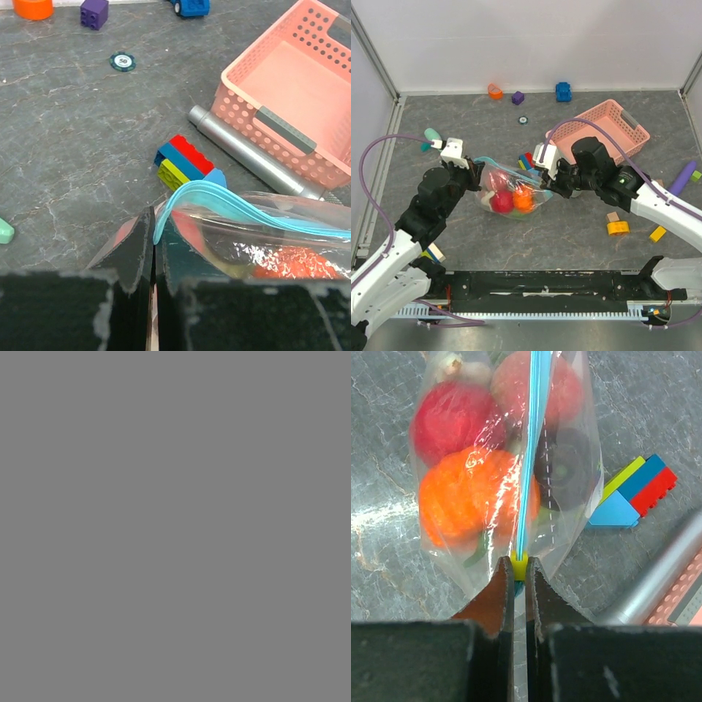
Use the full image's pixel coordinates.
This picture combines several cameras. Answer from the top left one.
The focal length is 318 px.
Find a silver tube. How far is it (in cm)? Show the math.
Location: (254, 160)
Opposite edges: (246, 168), (259, 148)
Size in pixels = √((259 - 246)² + (168 - 148)²) = 24 px
Real size ≈ 3.1 cm
Distance from the camera = focal length · real size / size in pixels = 318 · 3.1 / 24 = 41.1 cm
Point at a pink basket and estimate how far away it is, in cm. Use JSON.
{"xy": [298, 81], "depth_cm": 54.0}
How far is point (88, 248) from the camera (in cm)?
34.6
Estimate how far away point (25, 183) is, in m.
0.368
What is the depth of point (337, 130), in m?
0.502
